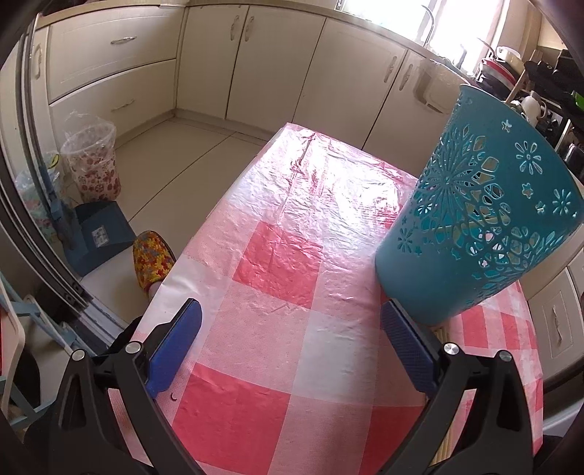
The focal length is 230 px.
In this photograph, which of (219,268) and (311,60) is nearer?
(219,268)

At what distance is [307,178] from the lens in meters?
0.231

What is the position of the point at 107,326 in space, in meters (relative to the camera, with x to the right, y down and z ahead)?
(-0.463, 0.223, 0.393)

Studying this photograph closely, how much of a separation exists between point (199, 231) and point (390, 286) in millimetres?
149

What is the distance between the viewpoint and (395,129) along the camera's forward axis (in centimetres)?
88.1

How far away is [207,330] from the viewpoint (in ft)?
0.369

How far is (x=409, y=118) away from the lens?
819 millimetres

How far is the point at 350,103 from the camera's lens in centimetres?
86.9

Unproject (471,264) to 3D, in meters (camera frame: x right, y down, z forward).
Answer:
(0.105, 0.016, 0.100)

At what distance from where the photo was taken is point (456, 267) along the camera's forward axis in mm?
108

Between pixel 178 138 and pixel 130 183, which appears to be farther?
pixel 178 138

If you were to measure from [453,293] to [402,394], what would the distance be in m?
0.077

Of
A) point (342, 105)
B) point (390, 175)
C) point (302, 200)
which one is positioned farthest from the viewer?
point (342, 105)

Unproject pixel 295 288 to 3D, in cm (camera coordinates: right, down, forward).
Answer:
(0.3, 3.4, 14.8)

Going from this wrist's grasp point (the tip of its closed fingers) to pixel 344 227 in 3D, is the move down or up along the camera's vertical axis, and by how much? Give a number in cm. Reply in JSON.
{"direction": "up", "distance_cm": 4.4}

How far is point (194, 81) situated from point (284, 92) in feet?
1.729

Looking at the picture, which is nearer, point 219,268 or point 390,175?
point 219,268

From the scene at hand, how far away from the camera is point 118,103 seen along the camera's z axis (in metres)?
0.657

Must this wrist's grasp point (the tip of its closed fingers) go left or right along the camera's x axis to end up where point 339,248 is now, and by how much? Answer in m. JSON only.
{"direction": "right", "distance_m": 0.041}

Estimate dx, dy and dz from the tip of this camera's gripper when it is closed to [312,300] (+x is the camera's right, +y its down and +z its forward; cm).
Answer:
(1.5, 0.7, 1.5)

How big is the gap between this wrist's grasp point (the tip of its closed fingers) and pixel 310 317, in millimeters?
22

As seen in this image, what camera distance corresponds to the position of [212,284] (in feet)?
0.430

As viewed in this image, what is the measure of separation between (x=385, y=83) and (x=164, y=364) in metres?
1.093

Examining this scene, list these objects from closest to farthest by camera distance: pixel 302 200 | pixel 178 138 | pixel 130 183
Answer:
1. pixel 302 200
2. pixel 130 183
3. pixel 178 138

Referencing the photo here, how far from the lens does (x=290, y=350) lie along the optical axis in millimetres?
120

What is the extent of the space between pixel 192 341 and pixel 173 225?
2.194 ft

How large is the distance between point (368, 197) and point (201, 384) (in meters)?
0.240
